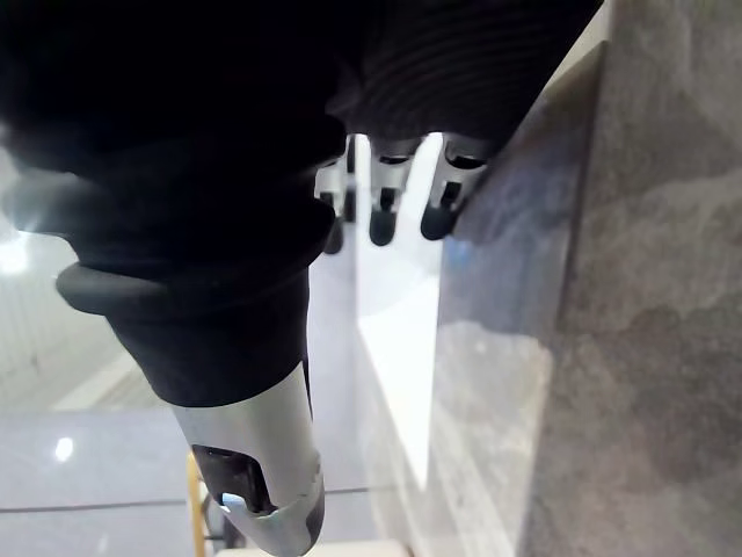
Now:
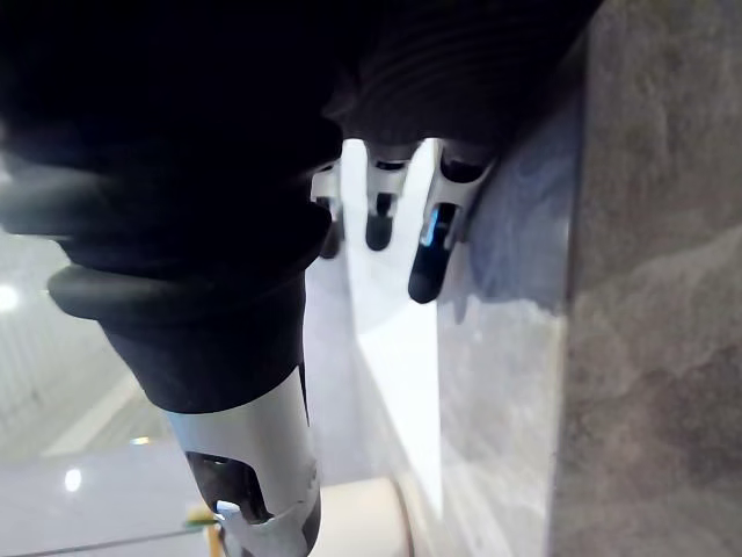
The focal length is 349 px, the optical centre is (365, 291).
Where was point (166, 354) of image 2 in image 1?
on the gripper
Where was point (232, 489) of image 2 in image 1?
on the gripper
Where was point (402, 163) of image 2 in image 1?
on the gripper
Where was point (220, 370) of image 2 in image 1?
on the gripper
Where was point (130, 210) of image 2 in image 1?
on the gripper
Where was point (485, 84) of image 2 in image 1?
on the gripper
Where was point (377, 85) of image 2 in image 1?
on the gripper
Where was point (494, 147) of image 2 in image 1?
on the gripper
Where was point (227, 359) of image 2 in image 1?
on the gripper
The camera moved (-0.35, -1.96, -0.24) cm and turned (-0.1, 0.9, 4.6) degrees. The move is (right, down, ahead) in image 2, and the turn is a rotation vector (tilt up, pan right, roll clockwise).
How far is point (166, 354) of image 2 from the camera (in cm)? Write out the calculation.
Match in image 1: it moves with the camera, so can't triangulate
Depth by eye ≈ 6.2 cm
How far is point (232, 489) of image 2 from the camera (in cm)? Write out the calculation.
Match in image 1: it moves with the camera, so can't triangulate
Depth by eye ≈ 8.1 cm
